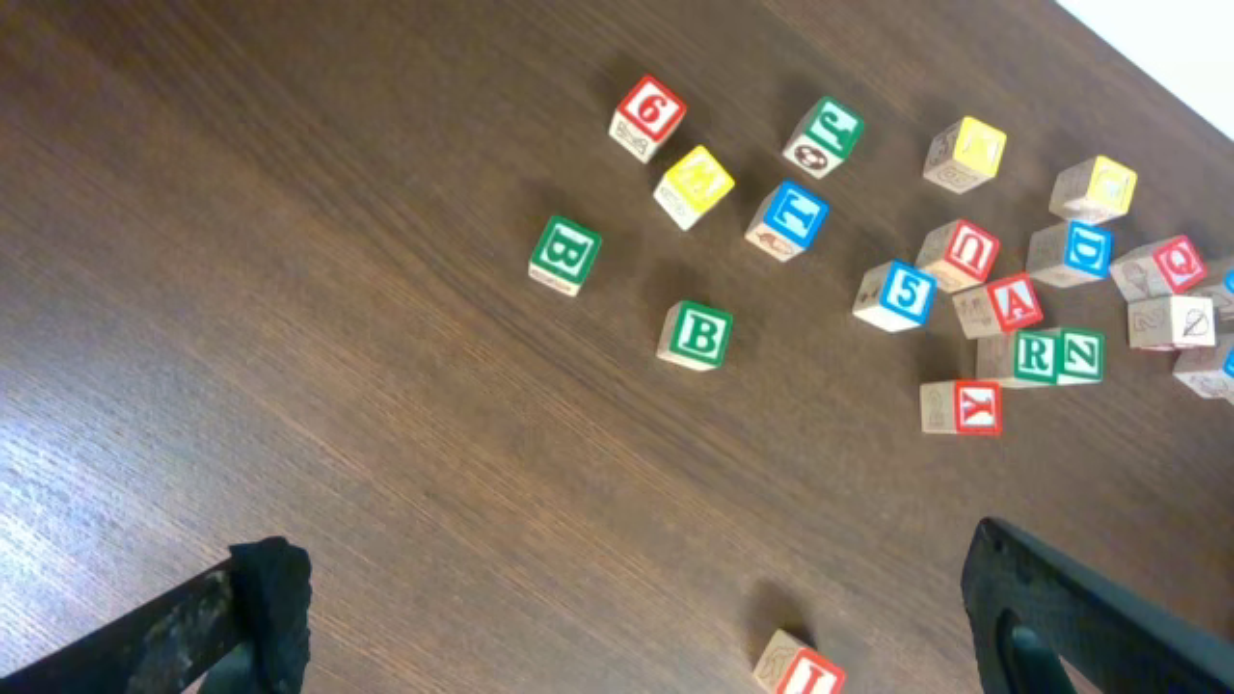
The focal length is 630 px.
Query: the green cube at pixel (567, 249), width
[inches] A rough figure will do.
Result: About 1 in
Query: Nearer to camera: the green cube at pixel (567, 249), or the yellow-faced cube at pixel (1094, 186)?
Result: The green cube
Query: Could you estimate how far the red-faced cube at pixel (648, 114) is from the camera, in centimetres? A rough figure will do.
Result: About 35 cm
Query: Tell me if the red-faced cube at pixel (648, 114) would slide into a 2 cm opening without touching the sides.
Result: No
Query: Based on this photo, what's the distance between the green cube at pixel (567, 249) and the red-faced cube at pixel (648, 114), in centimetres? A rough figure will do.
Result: About 9 cm
